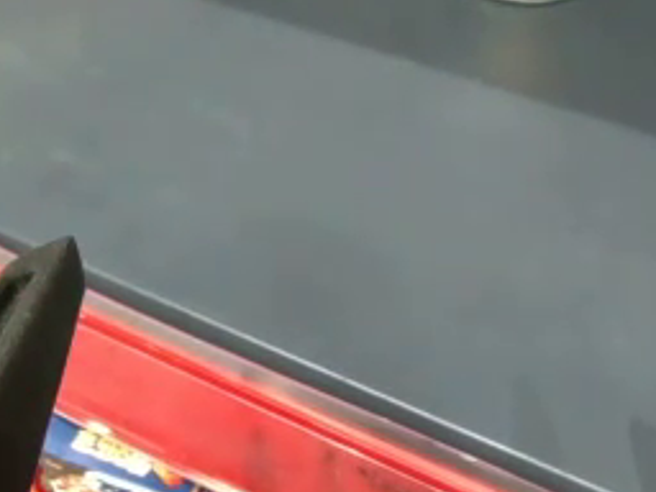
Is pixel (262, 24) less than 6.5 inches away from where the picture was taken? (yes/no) No
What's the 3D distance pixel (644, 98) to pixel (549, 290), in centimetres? Looks like 11.4 centimetres.
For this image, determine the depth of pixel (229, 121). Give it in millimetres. About 323 millimetres from the camera.
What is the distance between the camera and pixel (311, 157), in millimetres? Looks like 311 millimetres.
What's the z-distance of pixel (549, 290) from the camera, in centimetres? Roughly 26.2 centimetres from the viewpoint.
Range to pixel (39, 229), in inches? About 11.2 inches.
